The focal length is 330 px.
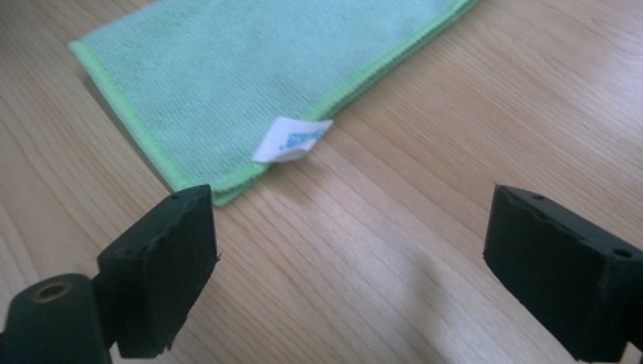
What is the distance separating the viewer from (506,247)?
0.09m

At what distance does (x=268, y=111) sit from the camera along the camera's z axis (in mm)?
153

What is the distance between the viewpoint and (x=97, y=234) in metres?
0.14

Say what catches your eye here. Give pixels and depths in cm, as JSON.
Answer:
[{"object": "cloth", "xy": [251, 68], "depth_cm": 16.6}]

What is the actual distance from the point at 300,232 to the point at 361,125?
2.36 inches

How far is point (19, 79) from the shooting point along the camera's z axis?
0.17 m

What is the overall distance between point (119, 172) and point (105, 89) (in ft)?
0.13

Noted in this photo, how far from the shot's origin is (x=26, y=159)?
0.15 meters

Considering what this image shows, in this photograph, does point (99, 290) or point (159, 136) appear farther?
point (159, 136)

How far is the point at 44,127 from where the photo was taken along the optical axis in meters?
0.16

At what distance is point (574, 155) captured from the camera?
15.1 cm

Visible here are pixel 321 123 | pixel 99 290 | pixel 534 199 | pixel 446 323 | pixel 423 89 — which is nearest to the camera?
pixel 99 290

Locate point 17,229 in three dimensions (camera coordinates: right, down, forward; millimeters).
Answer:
(-126, 20, 136)

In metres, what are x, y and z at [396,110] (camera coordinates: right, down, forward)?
(0.037, -0.035, 0.163)

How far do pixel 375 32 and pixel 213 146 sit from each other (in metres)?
0.10

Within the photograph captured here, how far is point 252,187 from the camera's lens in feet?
0.48

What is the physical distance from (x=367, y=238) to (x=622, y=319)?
8.2 centimetres

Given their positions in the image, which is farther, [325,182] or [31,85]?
[31,85]
